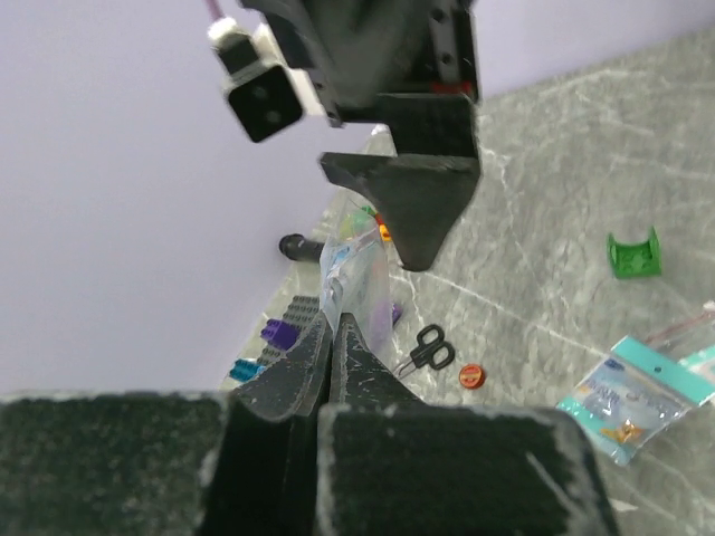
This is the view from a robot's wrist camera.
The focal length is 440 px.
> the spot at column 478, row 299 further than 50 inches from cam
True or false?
False.
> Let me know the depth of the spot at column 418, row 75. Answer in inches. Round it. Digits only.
9
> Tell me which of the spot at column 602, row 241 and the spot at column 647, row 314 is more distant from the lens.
spot at column 602, row 241
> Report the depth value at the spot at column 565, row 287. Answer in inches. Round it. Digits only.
18
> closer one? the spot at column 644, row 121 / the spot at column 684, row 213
spot at column 684, row 213
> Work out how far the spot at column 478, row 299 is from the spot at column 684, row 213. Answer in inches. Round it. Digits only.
8
